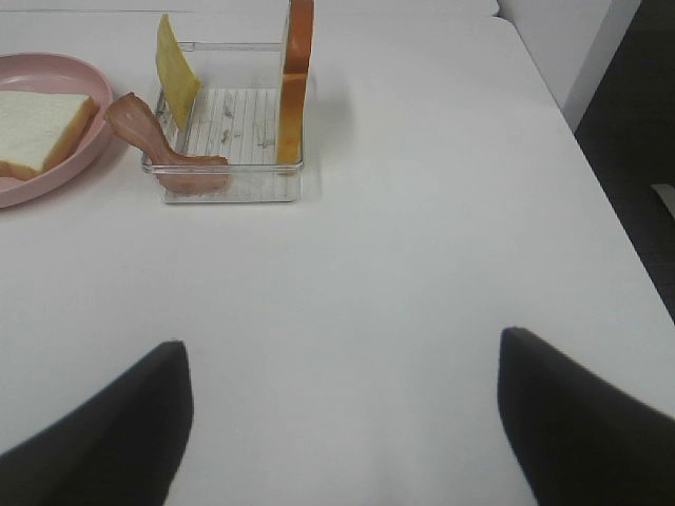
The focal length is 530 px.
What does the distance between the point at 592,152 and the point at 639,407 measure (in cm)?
173.7

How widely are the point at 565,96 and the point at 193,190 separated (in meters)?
0.390

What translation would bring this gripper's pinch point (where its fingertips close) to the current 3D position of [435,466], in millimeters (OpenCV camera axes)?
(60, 113, 208)

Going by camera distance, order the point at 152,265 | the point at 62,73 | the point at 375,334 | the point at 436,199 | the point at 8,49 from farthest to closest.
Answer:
the point at 8,49 → the point at 62,73 → the point at 436,199 → the point at 152,265 → the point at 375,334

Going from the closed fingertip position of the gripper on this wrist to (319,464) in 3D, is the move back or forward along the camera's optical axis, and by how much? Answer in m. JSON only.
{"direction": "forward", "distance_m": 0.207}

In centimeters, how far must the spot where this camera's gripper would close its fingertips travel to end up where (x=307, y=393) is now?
24.8

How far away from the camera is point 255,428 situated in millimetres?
340

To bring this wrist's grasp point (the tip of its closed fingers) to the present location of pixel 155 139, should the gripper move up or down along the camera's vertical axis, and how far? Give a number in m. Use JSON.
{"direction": "up", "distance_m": 0.109}

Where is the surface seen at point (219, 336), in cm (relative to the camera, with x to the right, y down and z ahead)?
(-8.5, 7.5, 38.2)

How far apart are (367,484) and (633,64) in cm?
209.0

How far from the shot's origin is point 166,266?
421 mm

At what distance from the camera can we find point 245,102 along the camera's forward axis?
1.836 ft

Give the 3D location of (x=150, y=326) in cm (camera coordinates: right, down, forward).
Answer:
(-13.6, 6.7, 38.6)

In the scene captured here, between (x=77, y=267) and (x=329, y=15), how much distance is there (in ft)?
1.464

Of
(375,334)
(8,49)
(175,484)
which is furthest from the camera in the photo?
(8,49)

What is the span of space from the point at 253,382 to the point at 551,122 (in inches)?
15.91

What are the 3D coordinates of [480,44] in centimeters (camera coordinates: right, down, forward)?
(17.4, -23.0, 64.6)

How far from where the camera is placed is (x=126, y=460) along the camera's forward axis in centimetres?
8.6

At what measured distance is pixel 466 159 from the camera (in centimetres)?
51.4

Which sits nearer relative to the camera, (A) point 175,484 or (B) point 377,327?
(A) point 175,484

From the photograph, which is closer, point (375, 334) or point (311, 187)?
point (375, 334)

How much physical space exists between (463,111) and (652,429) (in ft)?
1.703

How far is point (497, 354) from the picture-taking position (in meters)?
0.380

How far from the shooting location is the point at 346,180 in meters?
0.491

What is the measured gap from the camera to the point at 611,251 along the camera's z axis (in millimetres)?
446

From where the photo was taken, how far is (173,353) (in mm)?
107

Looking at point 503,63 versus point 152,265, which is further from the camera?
point 503,63
